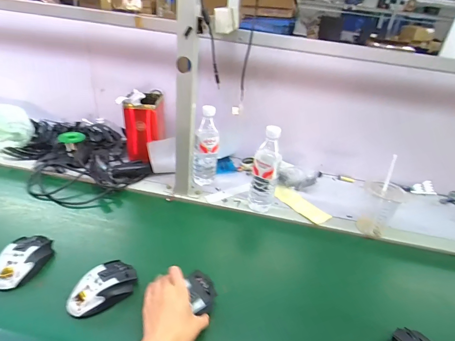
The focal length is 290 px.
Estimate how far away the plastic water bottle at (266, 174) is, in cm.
72.3
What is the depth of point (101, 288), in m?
0.488
